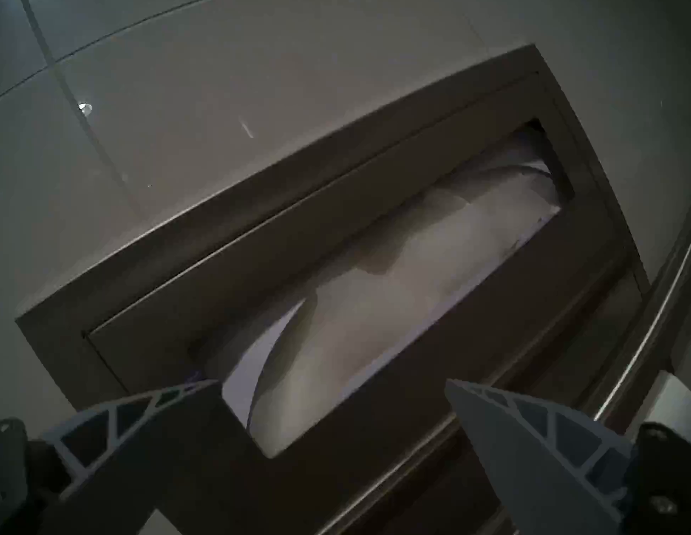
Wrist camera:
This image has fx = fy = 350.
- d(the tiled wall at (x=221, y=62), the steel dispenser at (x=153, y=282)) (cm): 13.7
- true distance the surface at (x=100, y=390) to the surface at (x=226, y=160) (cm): 13.8
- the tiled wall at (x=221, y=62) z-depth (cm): 19.6
